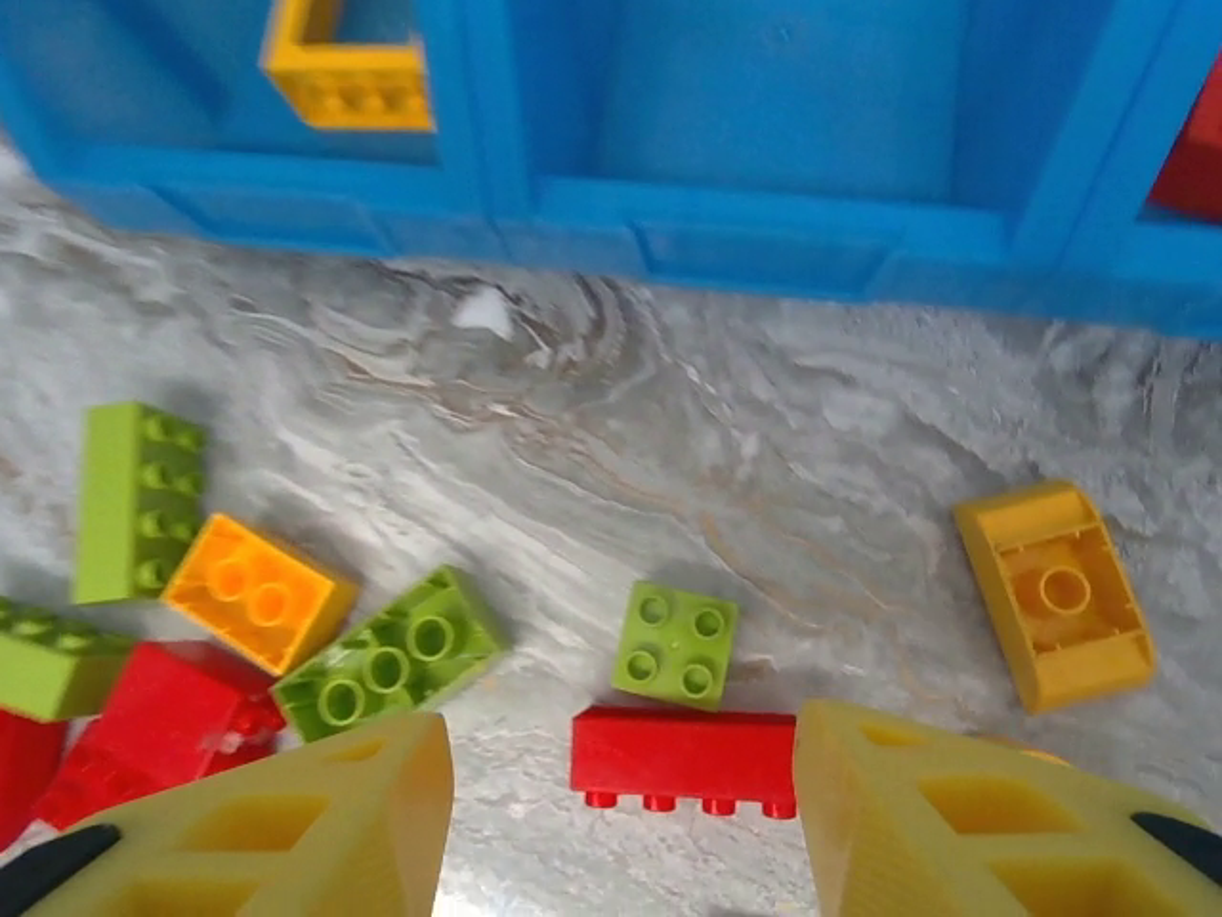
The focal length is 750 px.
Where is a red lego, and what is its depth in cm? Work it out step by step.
Location: (718, 759)
Edges: (682, 796), (687, 711)
Size in the image = sqrt((687 - 682)^2 + (796 - 711)^2) = 85 px
Real size ≈ 2.2 cm
Depth = focal length * real size / size in the image = 750 * 2.2 / 85 = 19.4 cm
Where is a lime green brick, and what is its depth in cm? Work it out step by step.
Location: (142, 486)
Edges: (135, 596), (147, 408)
Size in the image = sqrt((147 - 135)^2 + (596 - 408)^2) = 188 px
Real size ≈ 6.1 cm
Depth = focal length * real size / size in the image = 750 * 6.1 / 188 = 24.3 cm
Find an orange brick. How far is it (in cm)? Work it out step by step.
Location: (249, 587)
Edges: (229, 644), (289, 548)
Size in the image = sqrt((289 - 229)^2 + (644 - 548)^2) = 113 px
Real size ≈ 3.4 cm
Depth = focal length * real size / size in the image = 750 * 3.4 / 113 = 22.6 cm
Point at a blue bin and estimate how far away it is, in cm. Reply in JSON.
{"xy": [927, 151], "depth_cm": 25.7}
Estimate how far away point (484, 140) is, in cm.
19.6
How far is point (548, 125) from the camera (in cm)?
21.1
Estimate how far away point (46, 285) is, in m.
0.291
